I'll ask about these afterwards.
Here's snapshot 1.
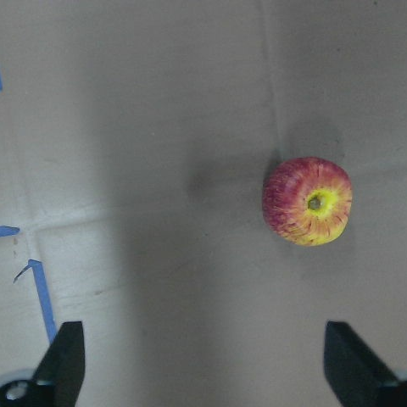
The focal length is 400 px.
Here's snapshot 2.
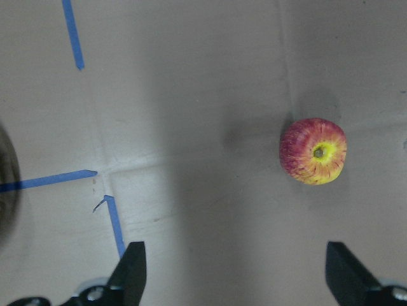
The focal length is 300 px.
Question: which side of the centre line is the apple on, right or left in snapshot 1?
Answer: right

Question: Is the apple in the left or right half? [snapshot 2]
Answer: right

